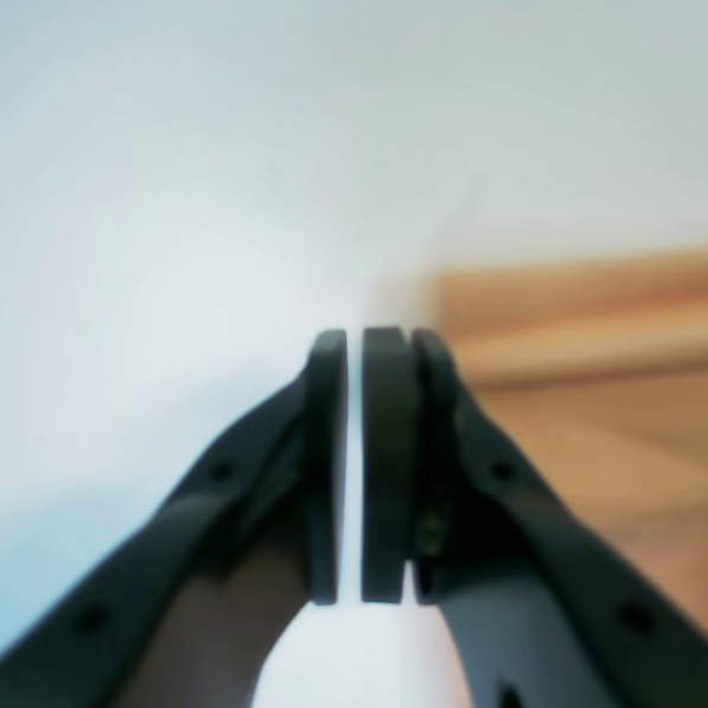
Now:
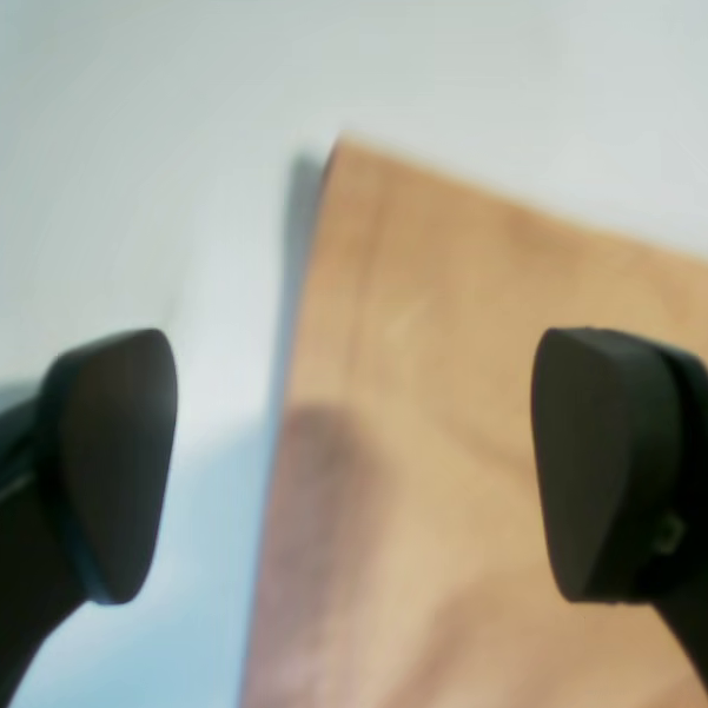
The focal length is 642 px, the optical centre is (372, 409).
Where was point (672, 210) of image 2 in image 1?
out of view
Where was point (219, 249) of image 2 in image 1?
[518, 129]
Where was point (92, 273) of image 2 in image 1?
[440, 143]
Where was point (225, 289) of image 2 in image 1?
[522, 153]
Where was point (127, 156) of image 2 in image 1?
[460, 76]
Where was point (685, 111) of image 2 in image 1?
out of view
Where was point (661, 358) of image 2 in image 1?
on the gripper
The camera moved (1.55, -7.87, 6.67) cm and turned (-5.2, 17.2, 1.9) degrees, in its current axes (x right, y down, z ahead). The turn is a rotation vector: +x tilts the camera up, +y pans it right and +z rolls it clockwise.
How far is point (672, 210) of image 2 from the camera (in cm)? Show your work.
Same point in image 1: out of view, so can't triangulate
Depth ≈ 19.2 cm
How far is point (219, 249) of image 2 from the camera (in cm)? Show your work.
Same point in image 1: (518, 129)
Lens distortion: small
With the camera's turn undone = (518, 129) rotated by (5.2, -17.2, -1.9) degrees = (314, 61)
Parallax in y = 61 - 249 = -188 px
Pixels from centre = 61 - 409 = -348 px
Depth = (focal length × move down - pixels from centre × move ahead) / parallax = (642 × (-7.87) - (-348) × 6.67) / (-188) = (-5052.54 - (-2321.16)) / (-188) = -2731.38 / (-188) = 14.5 cm
